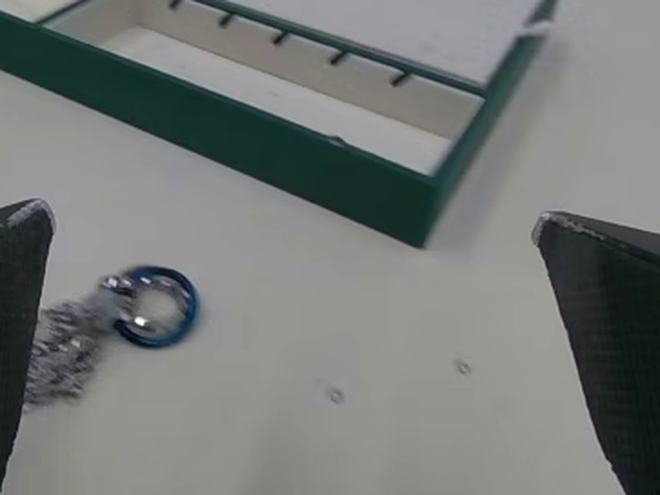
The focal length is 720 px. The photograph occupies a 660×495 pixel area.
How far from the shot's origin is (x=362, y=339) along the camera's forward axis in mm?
178

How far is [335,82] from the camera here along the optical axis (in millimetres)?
249

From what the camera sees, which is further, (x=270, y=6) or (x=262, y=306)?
(x=270, y=6)

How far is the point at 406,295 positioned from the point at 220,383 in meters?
0.056

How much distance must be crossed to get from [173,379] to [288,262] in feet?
0.156

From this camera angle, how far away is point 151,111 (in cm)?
22.3

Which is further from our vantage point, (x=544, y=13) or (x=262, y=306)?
(x=544, y=13)

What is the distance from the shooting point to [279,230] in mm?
203

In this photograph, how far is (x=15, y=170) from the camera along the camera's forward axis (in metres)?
0.206

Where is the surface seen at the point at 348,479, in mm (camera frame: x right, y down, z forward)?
(3, 47, 151)

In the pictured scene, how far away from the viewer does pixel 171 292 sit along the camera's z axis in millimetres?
177

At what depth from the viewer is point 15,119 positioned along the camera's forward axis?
0.737 ft

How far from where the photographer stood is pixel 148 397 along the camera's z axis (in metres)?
0.157

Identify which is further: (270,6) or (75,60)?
(270,6)

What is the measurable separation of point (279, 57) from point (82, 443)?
0.156 meters

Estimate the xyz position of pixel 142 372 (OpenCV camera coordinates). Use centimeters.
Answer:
(-4.3, 2.8, 16.1)

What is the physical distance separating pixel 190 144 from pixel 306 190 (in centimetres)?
4.2
